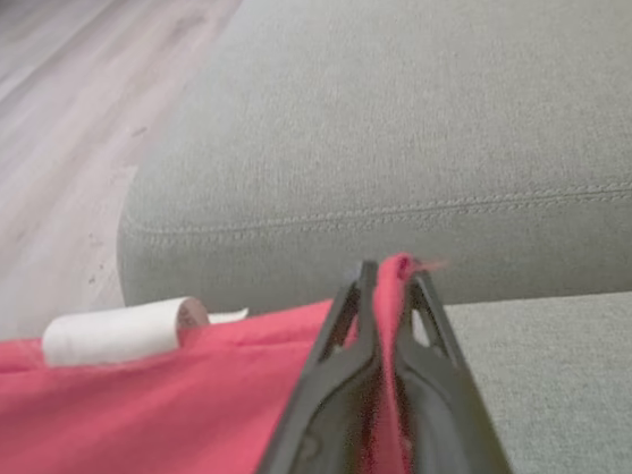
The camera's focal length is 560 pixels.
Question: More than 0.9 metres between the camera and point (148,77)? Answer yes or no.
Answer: Yes.

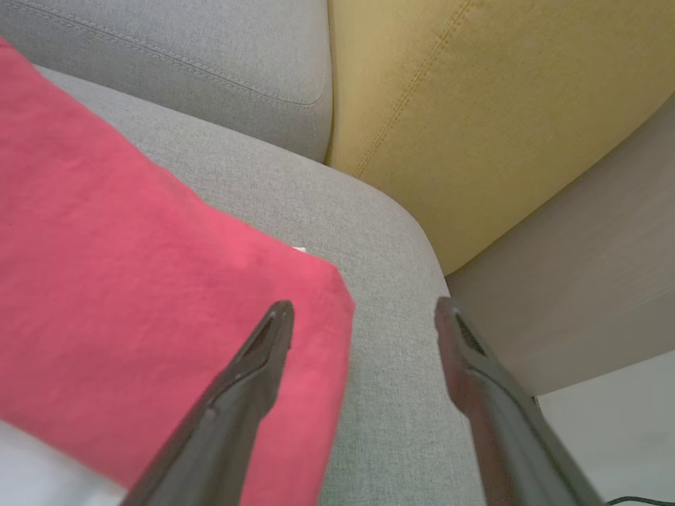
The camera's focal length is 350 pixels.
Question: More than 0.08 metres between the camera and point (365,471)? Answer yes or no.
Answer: Yes.

